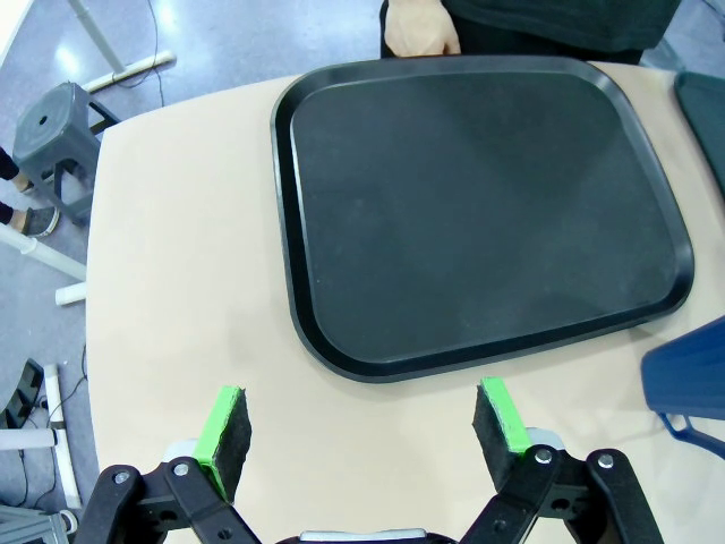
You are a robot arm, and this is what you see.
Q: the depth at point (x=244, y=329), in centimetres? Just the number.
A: 28
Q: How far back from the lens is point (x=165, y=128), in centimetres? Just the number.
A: 32
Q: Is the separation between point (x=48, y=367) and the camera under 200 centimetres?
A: Yes.
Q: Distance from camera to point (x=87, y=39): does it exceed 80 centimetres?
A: Yes.
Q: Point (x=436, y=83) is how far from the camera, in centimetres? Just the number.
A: 33
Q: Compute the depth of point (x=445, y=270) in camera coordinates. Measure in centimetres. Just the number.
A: 28
